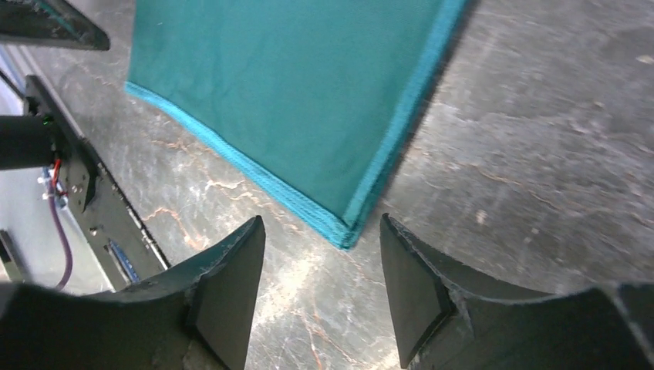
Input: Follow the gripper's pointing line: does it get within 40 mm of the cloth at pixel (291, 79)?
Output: yes
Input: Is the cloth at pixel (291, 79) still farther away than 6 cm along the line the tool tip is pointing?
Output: yes
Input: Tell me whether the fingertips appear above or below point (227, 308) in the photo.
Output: above
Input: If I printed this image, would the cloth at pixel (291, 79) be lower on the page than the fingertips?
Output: no
